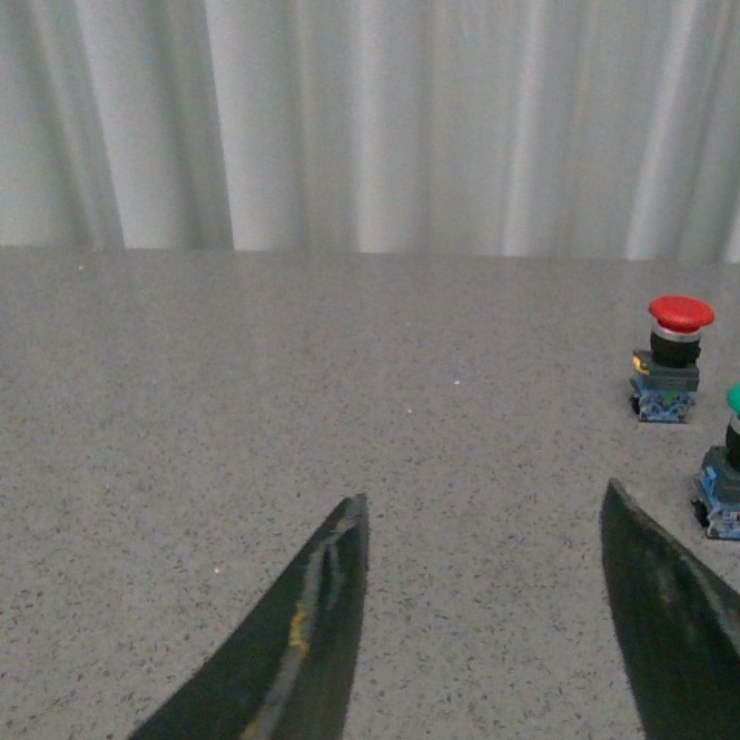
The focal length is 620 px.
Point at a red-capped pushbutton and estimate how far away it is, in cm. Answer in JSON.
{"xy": [683, 315], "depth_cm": 36.4}
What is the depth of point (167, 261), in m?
0.662
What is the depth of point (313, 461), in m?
0.359
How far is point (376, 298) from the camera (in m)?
0.580
